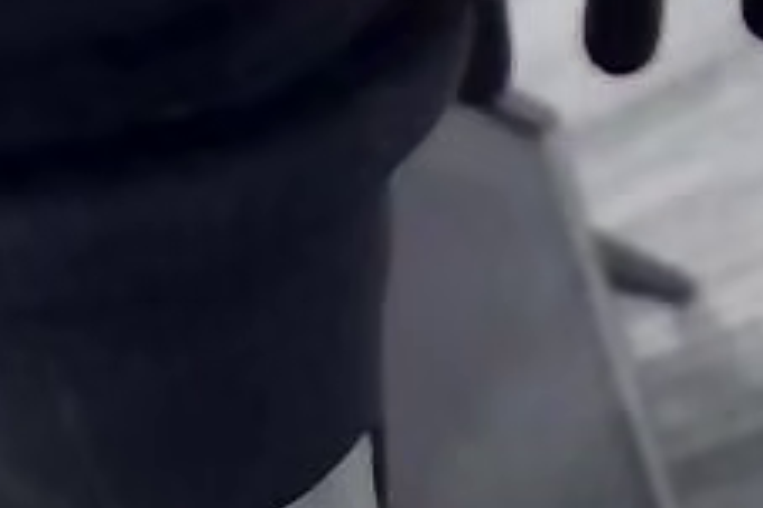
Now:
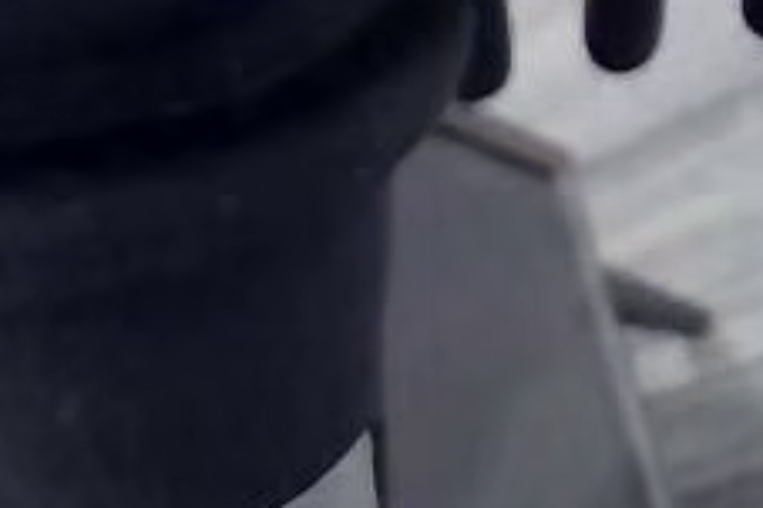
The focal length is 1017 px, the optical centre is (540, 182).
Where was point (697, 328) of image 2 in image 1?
[684, 295]
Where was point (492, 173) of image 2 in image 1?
[478, 133]
